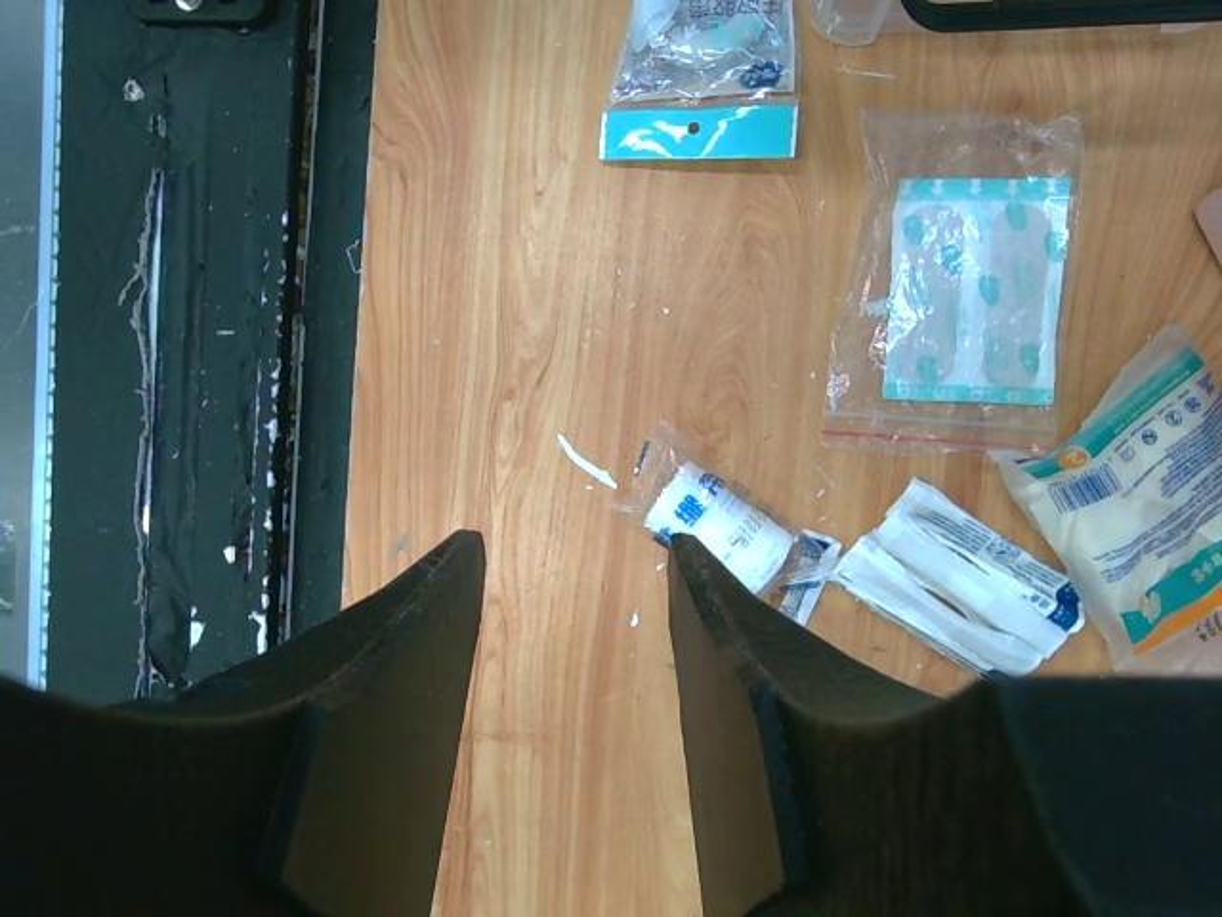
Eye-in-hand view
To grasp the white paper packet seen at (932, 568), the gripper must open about 5.1 centimetres.
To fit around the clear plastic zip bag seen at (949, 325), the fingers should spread 8.2 centimetres.
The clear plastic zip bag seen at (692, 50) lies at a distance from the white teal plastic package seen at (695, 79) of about 1.1 centimetres.
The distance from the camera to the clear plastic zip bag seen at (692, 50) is 29.3 centimetres.
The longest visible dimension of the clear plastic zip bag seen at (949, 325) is 13.2 centimetres.
